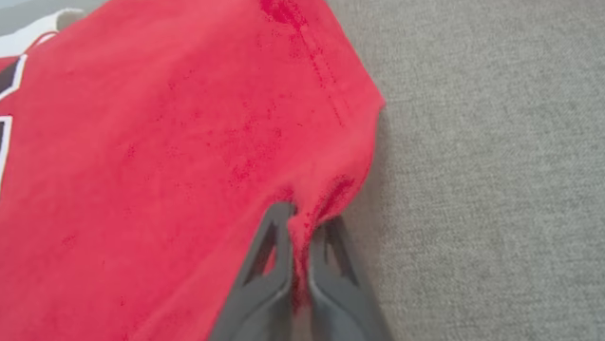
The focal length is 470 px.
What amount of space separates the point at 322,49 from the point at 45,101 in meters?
0.11

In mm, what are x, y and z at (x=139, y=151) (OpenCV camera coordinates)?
(-57, -7, 163)

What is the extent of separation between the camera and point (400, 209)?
14.2cm

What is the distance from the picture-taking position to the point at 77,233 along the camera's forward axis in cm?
15.1

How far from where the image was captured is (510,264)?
123 mm

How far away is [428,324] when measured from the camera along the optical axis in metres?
0.12

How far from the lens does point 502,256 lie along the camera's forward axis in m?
0.12

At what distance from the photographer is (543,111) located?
152 mm

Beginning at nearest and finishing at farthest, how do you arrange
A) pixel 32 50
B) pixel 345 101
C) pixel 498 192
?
1. pixel 498 192
2. pixel 345 101
3. pixel 32 50

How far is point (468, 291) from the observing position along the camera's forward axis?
0.398ft

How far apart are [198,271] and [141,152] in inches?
2.05

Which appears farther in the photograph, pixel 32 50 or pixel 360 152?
pixel 32 50

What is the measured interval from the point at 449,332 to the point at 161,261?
8.4 centimetres

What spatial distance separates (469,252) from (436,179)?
0.03m

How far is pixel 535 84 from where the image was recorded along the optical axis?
0.16 m

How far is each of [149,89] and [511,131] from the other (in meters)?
0.13

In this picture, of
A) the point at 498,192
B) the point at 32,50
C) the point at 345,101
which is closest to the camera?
the point at 498,192

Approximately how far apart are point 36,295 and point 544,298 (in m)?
0.14

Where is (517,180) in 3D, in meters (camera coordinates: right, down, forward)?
(0.064, 0.003, 0.138)

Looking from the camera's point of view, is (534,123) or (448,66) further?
(448,66)

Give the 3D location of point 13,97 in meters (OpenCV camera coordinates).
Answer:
(-0.118, -0.030, 0.192)

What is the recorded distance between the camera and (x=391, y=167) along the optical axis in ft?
0.50

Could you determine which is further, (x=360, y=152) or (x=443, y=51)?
(x=443, y=51)
